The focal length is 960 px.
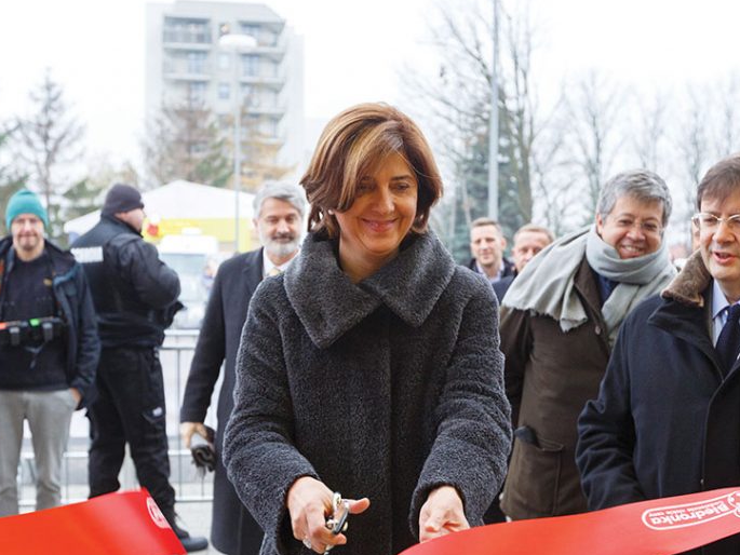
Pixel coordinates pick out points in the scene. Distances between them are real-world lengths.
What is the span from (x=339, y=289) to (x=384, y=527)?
0.54 metres

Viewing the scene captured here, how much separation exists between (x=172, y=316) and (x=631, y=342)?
4.58 metres

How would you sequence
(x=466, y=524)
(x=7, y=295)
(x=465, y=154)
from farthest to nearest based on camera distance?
(x=465, y=154), (x=7, y=295), (x=466, y=524)

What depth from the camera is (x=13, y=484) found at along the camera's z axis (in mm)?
6233

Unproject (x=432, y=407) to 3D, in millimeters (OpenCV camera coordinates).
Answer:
(142, 296, 2172)

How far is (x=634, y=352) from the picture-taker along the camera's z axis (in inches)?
115

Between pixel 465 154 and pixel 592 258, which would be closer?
pixel 592 258

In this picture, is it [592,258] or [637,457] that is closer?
[637,457]

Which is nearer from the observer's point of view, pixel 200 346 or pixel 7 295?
pixel 200 346

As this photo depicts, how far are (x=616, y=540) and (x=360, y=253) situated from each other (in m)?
0.90

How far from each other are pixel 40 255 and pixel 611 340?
156 inches

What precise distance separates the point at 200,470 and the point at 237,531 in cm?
39

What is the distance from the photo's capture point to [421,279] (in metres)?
2.19

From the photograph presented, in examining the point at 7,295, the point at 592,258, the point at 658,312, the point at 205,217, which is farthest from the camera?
the point at 205,217

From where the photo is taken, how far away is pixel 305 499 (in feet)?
6.30

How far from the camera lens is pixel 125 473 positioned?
25.6 feet

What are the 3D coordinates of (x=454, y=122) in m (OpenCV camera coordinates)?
(2.53, -4.66, 29.02)

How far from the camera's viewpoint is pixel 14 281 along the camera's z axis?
6273 mm

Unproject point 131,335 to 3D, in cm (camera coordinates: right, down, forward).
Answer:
(-167, 41, 674)

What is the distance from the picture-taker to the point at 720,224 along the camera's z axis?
272cm

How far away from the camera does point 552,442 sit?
13.5 feet

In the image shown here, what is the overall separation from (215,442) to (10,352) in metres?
2.02

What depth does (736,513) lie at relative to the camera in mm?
2333
